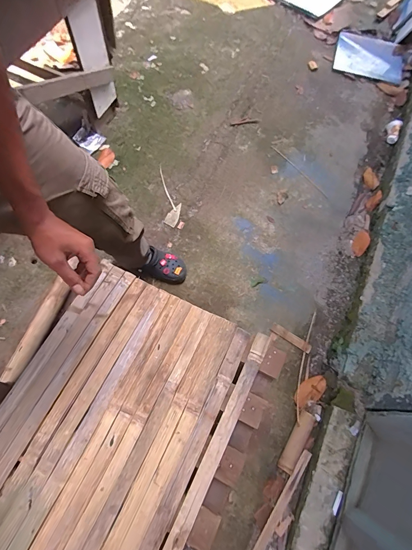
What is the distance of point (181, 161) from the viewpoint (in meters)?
1.409

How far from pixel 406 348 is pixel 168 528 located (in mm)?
736

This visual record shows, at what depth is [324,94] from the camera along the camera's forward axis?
156.9 centimetres

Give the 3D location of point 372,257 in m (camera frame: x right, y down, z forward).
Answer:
(0.613, -0.063, 1.150)

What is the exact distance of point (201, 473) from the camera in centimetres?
57.1

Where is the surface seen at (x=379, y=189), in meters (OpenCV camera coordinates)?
(0.768, -0.377, 1.391)

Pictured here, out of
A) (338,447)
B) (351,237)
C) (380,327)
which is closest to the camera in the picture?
(338,447)

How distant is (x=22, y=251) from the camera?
1201 mm

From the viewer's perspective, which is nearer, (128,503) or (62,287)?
(128,503)

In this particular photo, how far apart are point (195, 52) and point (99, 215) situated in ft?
4.785

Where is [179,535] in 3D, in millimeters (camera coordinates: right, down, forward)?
(-45, 447, 539)

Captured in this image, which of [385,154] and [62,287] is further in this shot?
[385,154]

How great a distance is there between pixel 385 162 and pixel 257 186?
0.647 meters

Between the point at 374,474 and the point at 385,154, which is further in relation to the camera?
the point at 385,154

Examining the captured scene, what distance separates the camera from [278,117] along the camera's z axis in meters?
1.521

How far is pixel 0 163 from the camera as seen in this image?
402 millimetres

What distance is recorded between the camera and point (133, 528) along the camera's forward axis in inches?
21.38

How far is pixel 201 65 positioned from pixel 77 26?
74.8cm

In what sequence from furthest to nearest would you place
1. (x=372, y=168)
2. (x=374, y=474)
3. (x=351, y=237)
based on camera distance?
1. (x=372, y=168)
2. (x=351, y=237)
3. (x=374, y=474)

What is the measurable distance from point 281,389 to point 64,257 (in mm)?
852

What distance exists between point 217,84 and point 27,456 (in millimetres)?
1667

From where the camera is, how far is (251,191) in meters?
1.353

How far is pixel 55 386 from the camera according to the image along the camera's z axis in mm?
618
